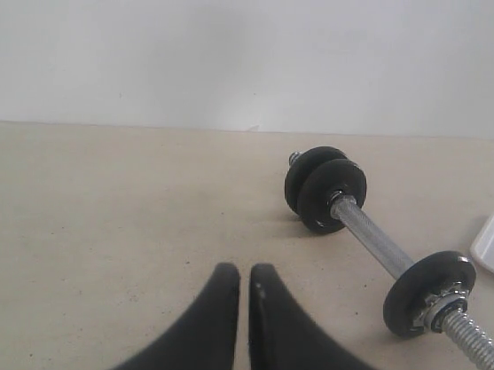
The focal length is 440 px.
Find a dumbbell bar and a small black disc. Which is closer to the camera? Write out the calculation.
Dumbbell bar: at (325, 184), depth ≈ 47.8 cm
Small black disc: at (442, 268), depth ≈ 36.4 cm
Comparison: 36.4 < 47.8
Answer: small black disc
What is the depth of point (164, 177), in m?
0.561
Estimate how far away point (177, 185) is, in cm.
55.0
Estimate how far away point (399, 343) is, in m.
0.393
